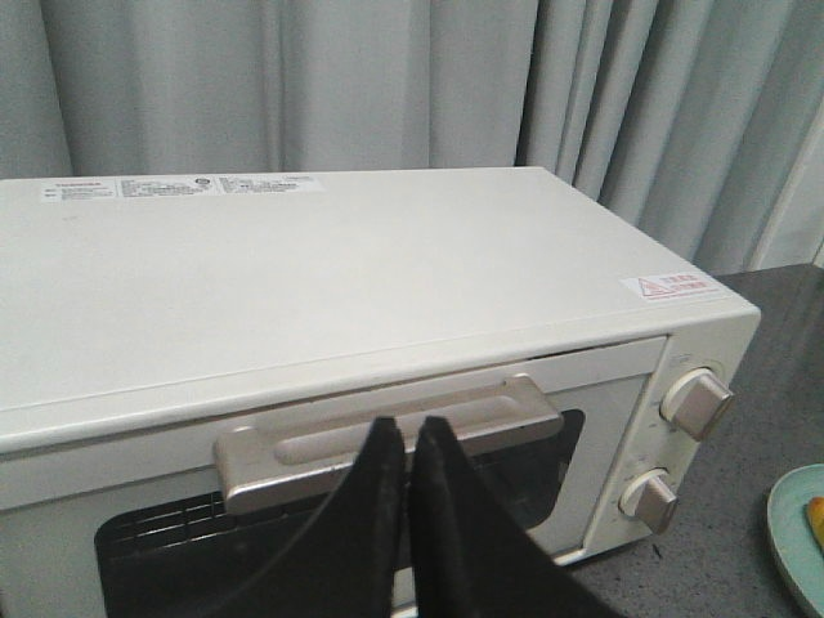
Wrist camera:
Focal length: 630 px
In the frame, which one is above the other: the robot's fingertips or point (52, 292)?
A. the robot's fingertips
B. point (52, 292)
B

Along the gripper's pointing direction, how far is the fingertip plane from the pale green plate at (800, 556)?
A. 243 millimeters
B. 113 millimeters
A

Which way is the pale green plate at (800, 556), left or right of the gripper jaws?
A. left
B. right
B

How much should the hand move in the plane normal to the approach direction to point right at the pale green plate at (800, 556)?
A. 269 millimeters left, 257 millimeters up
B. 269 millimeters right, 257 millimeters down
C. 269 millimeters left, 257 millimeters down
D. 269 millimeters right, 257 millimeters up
B

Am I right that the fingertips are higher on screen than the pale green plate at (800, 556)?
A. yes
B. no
A

